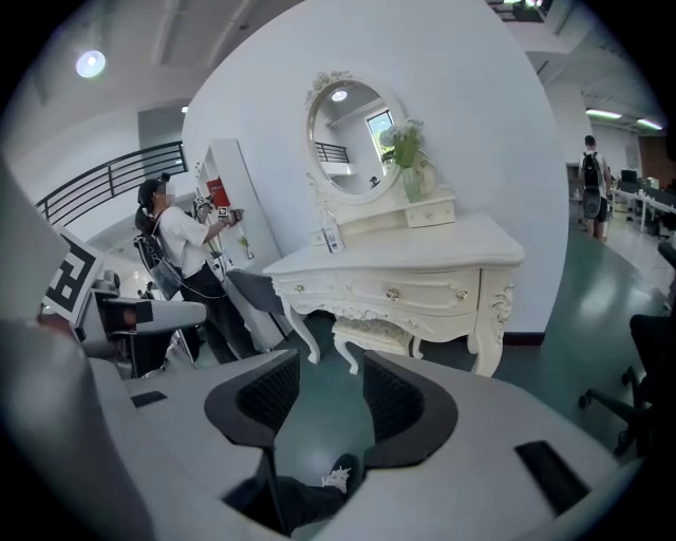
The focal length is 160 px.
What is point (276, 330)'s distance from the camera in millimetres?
1368

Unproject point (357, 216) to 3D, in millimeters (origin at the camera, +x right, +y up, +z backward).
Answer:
(104, 260, -711)

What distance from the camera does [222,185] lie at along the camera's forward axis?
1.063 m

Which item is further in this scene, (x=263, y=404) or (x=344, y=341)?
(x=344, y=341)

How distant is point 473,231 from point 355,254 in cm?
35.3

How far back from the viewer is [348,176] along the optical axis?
2.463 ft

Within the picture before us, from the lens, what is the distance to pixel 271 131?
2.733 feet

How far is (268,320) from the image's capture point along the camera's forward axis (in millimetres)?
1321

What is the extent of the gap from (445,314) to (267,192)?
4.457ft

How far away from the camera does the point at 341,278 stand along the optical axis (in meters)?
0.523

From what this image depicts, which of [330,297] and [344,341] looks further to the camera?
[344,341]

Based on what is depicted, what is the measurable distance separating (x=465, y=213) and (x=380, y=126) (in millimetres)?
520

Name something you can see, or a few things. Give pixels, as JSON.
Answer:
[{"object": "shoe", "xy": [338, 479]}]

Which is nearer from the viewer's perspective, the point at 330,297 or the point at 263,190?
the point at 330,297

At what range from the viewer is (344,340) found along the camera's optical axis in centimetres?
74.4

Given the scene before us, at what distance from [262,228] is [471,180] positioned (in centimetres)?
144.9

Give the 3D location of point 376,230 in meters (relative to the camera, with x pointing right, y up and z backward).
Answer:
(0.190, 0.190, -0.707)

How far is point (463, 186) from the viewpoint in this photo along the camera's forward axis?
0.484 metres
